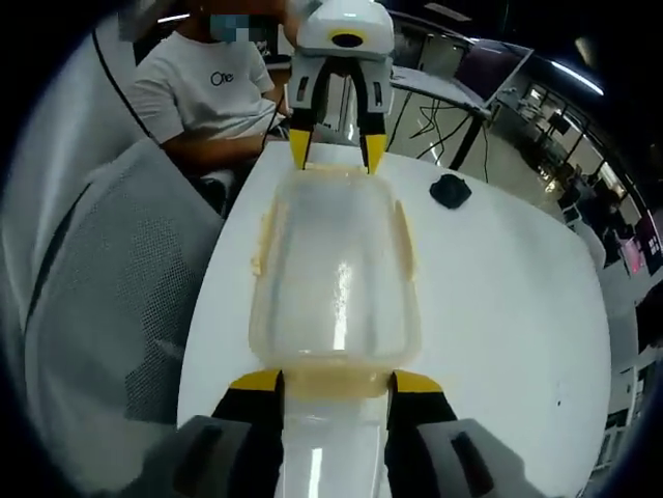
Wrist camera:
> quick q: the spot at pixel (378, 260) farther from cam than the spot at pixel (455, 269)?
No
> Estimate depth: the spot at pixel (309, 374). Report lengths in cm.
11.2 cm
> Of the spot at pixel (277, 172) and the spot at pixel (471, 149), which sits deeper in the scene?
The spot at pixel (471, 149)
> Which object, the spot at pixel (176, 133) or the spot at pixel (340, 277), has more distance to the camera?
The spot at pixel (176, 133)
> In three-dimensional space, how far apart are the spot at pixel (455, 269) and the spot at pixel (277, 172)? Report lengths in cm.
31.3 cm
